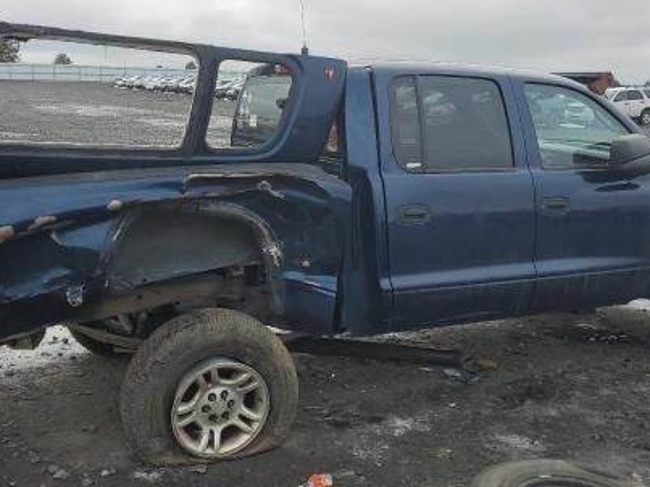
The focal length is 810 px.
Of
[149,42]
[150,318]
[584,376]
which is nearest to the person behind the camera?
[149,42]

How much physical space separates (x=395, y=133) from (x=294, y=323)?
1.11 meters

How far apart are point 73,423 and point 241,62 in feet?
6.86

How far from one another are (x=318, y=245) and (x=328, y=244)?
54mm

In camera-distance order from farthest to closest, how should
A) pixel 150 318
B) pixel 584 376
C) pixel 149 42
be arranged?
1. pixel 584 376
2. pixel 150 318
3. pixel 149 42

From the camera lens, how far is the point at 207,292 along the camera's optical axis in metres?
3.97

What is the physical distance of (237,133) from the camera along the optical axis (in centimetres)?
424

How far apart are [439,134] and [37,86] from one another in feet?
6.84

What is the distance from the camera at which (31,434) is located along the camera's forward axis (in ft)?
13.6

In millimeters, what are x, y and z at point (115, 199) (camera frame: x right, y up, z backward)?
(-885, 187, -3413)

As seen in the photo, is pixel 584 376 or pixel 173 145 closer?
pixel 173 145

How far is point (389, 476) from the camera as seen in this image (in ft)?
12.2

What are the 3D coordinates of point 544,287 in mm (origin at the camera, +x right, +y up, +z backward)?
(1254, -254, -4609)

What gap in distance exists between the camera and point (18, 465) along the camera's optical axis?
3795 millimetres

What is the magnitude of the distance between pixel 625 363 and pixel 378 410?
194cm

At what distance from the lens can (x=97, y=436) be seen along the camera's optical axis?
412 cm

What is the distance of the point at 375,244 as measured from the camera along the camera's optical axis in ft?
13.4

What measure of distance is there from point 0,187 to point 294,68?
152 cm

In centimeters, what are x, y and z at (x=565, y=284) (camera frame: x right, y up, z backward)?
(139, -24, -468)

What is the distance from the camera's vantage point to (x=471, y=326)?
20.1 ft

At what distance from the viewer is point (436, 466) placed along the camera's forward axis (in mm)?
3849

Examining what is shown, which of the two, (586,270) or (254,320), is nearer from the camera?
(254,320)

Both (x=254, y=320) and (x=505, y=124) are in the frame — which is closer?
(x=254, y=320)
